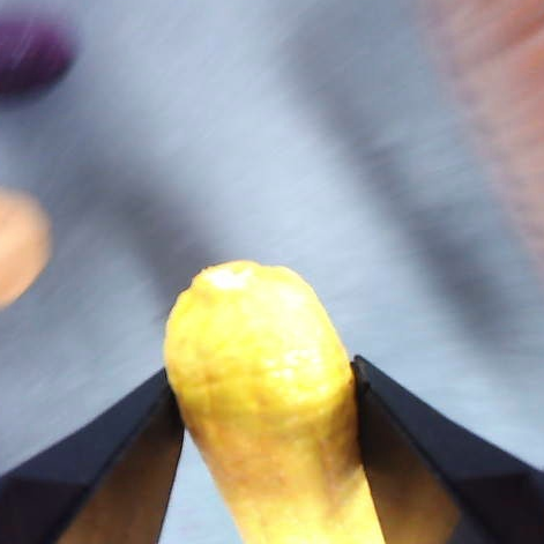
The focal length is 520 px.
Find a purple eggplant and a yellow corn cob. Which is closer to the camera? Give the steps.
Purple eggplant: at (2, 56), depth ≈ 28.4 cm
Yellow corn cob: at (259, 367), depth ≈ 10.1 cm
Comparison: 10.1 < 28.4
Answer: yellow corn cob
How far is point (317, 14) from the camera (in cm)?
38.5
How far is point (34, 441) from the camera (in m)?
0.264
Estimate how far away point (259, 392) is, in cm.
10.0
